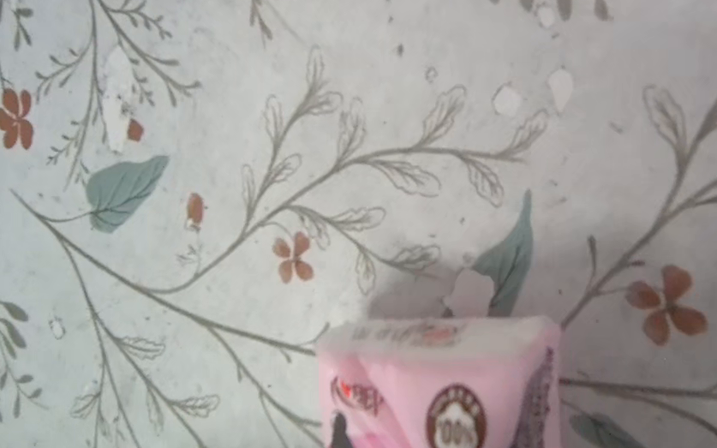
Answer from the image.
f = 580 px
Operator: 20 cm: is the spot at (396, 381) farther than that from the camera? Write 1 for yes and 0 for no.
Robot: 0
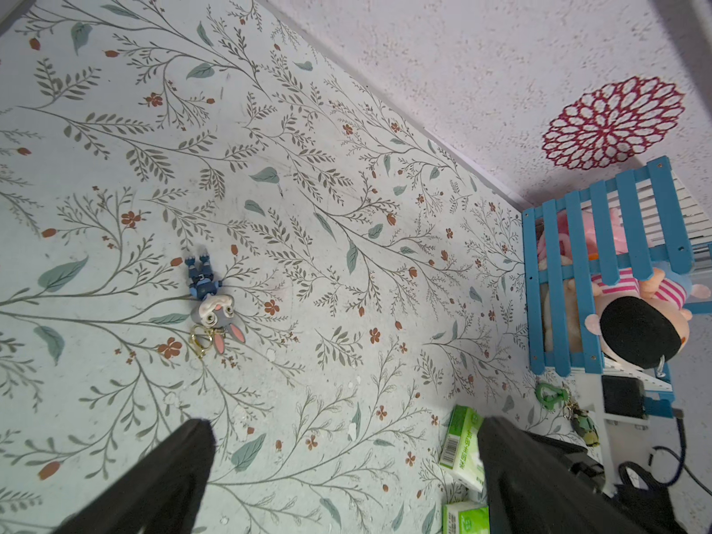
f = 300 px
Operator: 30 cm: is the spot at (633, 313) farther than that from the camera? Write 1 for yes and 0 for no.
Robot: 1
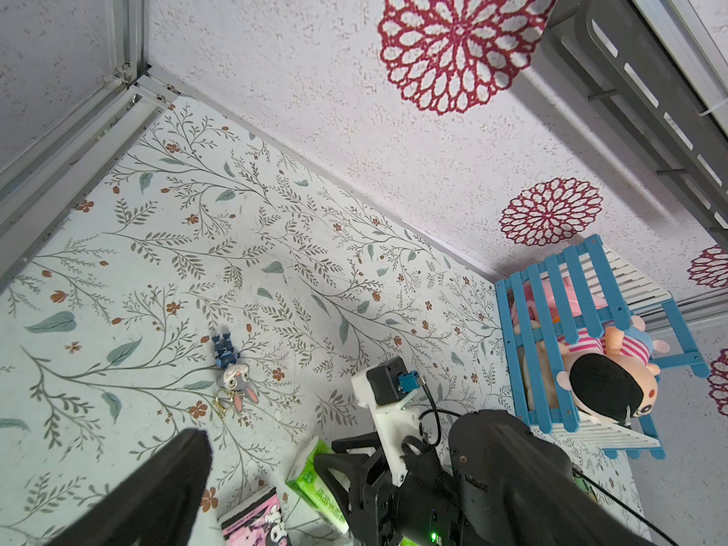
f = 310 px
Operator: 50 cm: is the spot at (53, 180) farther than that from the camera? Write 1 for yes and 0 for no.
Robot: 0
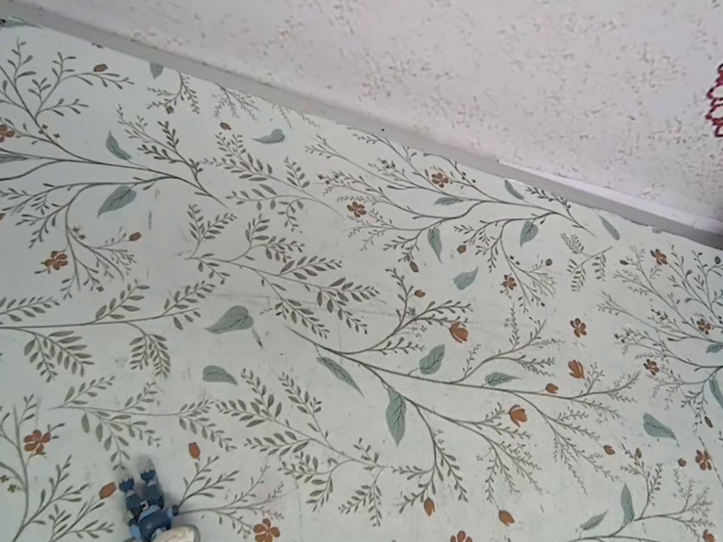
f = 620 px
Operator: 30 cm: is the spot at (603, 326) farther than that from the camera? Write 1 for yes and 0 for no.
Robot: 1
